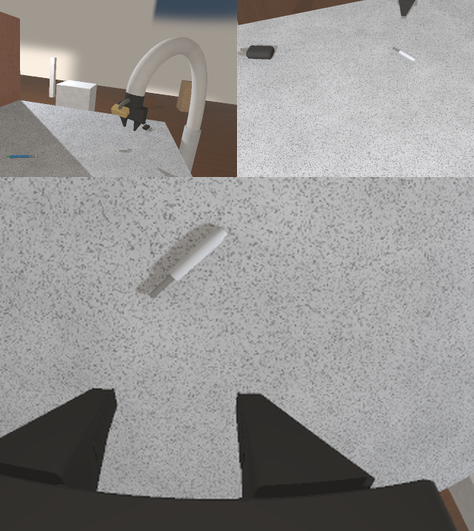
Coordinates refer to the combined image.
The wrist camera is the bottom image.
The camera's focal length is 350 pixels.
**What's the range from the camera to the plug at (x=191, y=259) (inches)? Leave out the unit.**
6.6

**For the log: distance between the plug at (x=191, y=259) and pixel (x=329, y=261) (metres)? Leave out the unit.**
0.076

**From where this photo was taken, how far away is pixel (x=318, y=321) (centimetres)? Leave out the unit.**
20.4

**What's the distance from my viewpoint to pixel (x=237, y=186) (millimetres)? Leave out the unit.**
156

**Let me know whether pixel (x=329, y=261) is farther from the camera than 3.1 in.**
Yep

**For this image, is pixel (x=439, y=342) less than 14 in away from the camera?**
Yep

